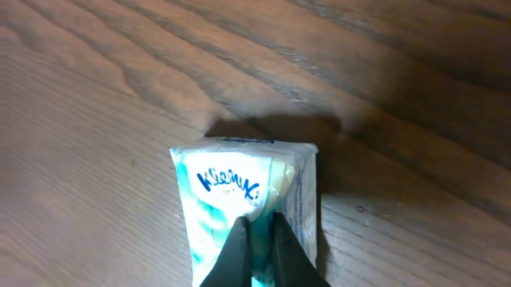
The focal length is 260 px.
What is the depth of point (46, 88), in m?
0.15
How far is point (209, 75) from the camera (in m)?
0.11
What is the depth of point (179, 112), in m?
0.12
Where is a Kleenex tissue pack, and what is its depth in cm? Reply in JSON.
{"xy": [247, 178], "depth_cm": 8.4}
